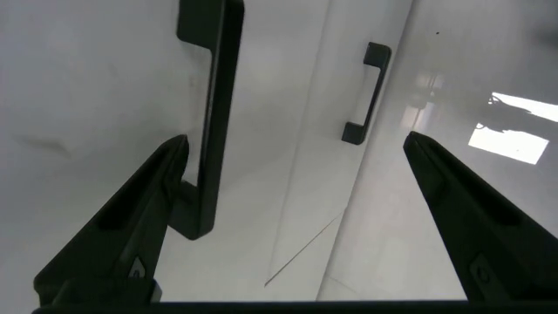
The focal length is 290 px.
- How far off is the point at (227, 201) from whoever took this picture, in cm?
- approx. 18.3 cm
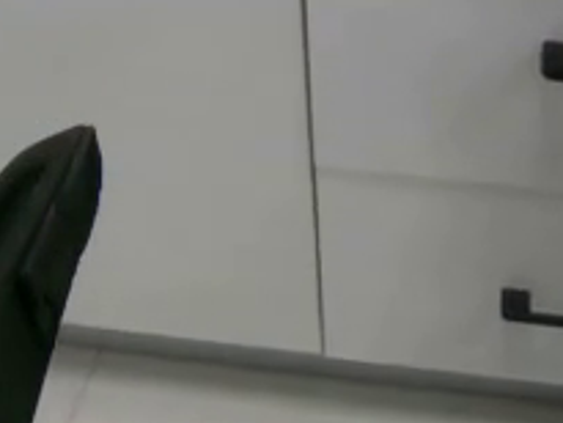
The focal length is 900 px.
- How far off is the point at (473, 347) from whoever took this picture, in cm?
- approx. 68.7 cm
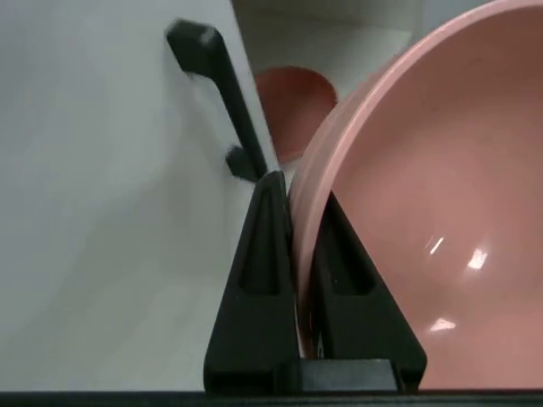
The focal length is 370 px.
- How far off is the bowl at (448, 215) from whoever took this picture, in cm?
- approx. 17.3 cm
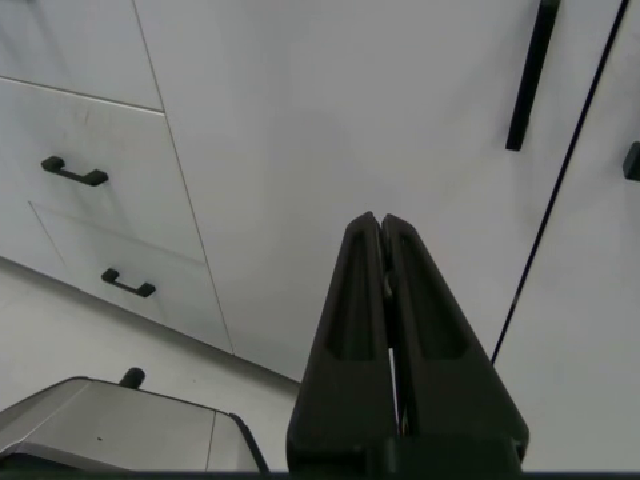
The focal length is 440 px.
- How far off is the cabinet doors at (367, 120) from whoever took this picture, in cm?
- approx. 36.8 cm
